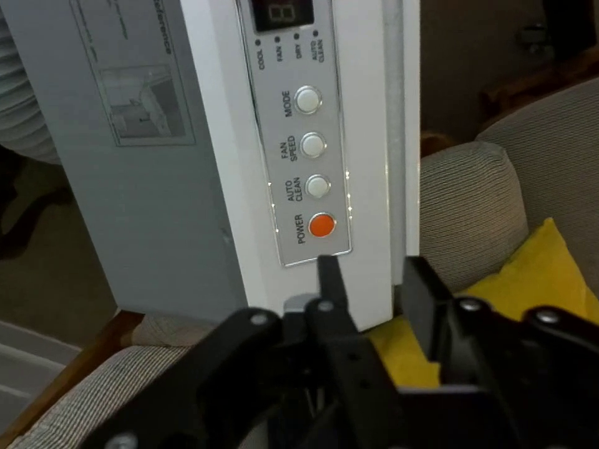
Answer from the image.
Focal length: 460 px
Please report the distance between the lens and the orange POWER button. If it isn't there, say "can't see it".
about 11.1 inches

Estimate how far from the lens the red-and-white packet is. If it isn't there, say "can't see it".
can't see it

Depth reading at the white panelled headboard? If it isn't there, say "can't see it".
can't see it

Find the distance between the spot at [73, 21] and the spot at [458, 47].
about 35.3 inches

